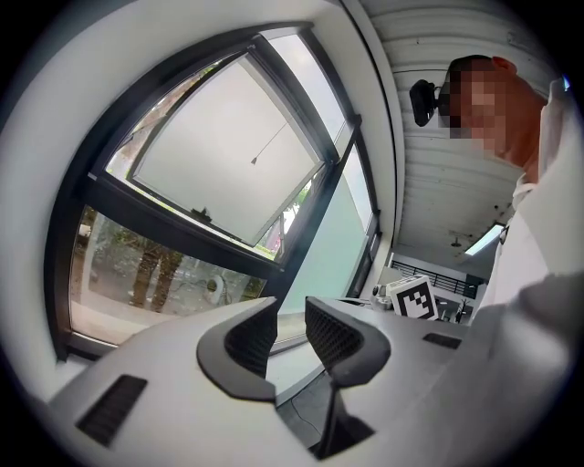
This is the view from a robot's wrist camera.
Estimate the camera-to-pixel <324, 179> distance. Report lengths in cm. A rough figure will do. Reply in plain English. From the viewpoint of this photo, pixel <324, 179> is 84 centimetres away.
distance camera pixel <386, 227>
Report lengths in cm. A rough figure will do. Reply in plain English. In camera coordinates, pixel <386, 227> has a depth of 261 centimetres.
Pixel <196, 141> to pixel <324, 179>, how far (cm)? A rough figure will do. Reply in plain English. The distance separating pixel <196, 141> and pixel <324, 179> is roughly 74 centimetres.
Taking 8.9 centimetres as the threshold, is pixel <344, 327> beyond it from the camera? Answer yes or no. no
